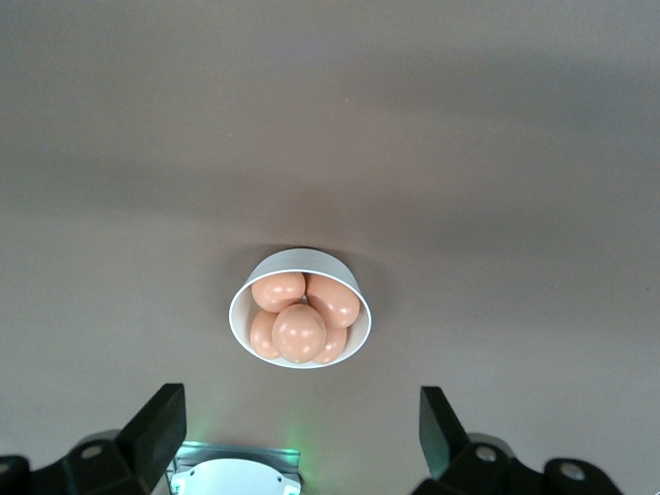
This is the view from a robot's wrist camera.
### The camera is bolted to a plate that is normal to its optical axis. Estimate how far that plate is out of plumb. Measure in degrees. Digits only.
54

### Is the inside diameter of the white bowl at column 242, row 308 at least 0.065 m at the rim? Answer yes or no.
Yes.

